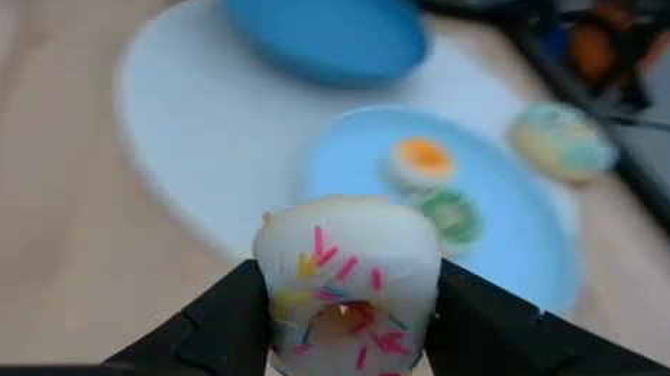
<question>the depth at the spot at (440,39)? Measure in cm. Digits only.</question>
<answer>51.2</answer>
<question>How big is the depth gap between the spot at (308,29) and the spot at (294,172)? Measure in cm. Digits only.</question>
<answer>12.0</answer>
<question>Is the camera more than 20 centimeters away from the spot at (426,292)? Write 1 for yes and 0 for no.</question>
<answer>0</answer>
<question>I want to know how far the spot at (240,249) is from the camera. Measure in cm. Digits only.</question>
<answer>25.2</answer>
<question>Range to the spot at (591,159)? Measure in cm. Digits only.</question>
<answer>39.7</answer>
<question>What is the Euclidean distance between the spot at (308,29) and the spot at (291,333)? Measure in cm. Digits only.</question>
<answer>37.7</answer>
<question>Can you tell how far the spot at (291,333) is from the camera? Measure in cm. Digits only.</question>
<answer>8.7</answer>
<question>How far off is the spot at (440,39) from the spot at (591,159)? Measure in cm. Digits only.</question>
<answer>20.2</answer>
